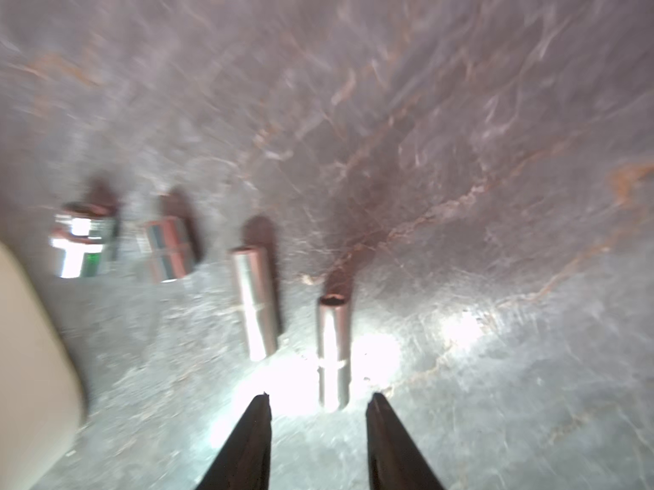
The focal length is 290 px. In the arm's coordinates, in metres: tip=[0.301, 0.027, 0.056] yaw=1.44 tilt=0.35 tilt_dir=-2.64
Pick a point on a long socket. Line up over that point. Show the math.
Long socket: at (333, 348)
Where the gripper would land: (331, 360)
Gap right in the image ≈ 0.000 m
Gap up in the image ≈ 0.004 m
Image right, in the arm's axes = (cos(yaw), sin(yaw)) = (cos(1.44), sin(1.44)) = (0.130, 0.991)
Image up, in the arm's axes = (-sin(yaw), cos(yaw)) = (-0.991, 0.130)
Move = gap right · image right + gap up · image up = 0.000 · (0.130, 0.991) + 0.004 · (-0.991, 0.130) = (-0.004, 0.001) m
Target = tip + move = (0.301, 0.027) + (-0.004, 0.001) = (0.297, 0.028) m
Distance to move = √((-0.004)² + 0.001²) = 0.004 m
Already lined up (within 0.02 m)? 0.004 < 0.02, so yes
